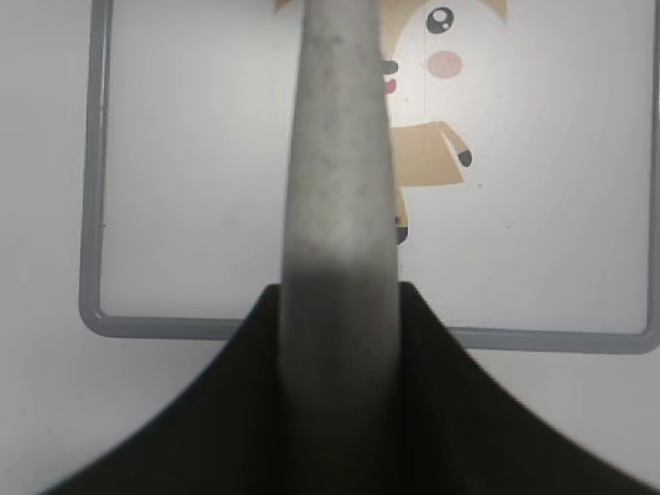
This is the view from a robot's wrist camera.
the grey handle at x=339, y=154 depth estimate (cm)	9.0
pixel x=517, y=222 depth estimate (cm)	23.2
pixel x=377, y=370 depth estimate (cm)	9.0
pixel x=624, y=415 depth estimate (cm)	23.9
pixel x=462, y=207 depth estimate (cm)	23.3
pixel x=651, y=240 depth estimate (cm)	23.0
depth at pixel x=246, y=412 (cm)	7.8
